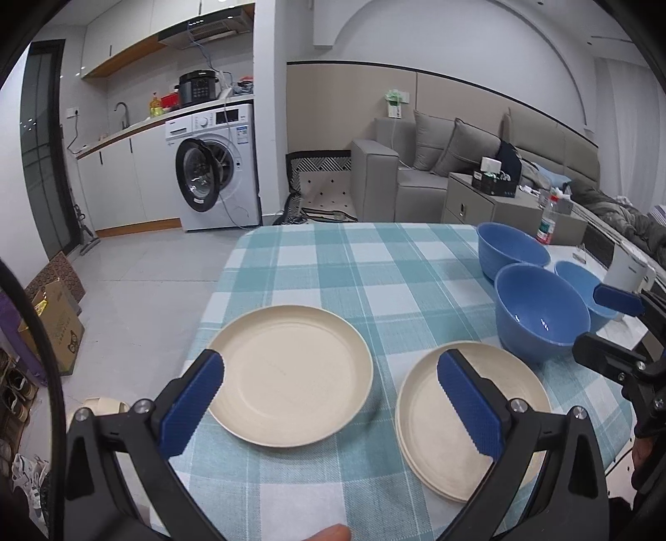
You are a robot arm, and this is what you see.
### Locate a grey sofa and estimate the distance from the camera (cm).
<437, 167>, 159.6 cm

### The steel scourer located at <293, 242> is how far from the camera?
I don't see any steel scourer in this image.

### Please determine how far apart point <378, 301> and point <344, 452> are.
24.0 cm

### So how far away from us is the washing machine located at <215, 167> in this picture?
122.1 cm

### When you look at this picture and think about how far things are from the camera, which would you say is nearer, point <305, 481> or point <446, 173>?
Point <305, 481>

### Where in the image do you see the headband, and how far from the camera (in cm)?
I don't see any headband in this image.

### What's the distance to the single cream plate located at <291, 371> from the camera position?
28.9 cm

